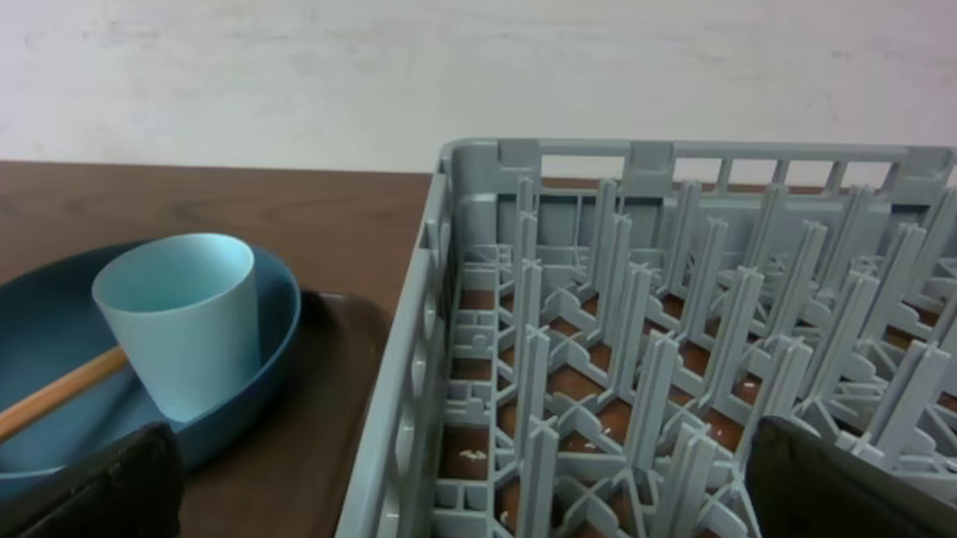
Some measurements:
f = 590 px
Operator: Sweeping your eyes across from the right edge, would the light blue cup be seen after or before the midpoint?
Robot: after
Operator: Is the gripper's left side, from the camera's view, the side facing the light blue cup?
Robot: yes
